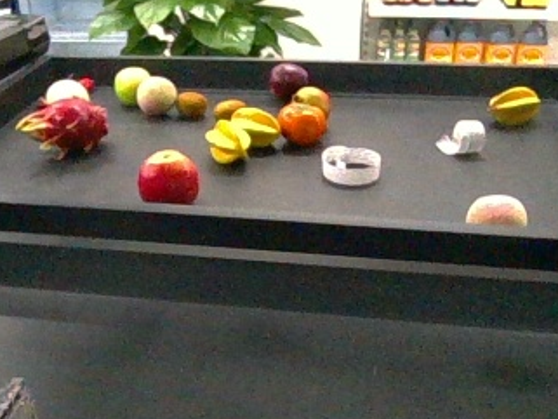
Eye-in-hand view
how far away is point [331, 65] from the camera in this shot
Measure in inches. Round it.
60 inches
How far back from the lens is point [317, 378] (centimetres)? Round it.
73 centimetres
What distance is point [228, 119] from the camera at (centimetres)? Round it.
137 centimetres
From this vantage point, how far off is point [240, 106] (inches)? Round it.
55 inches
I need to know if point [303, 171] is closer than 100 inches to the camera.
yes
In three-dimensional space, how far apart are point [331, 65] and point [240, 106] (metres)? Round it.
0.26 metres
